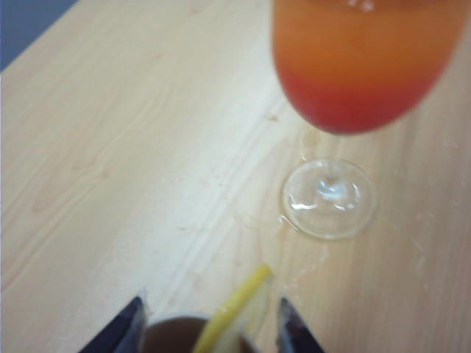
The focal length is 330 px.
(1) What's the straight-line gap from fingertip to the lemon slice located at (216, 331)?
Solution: 1 in.
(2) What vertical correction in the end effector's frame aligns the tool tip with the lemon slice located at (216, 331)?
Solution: 1 in down.
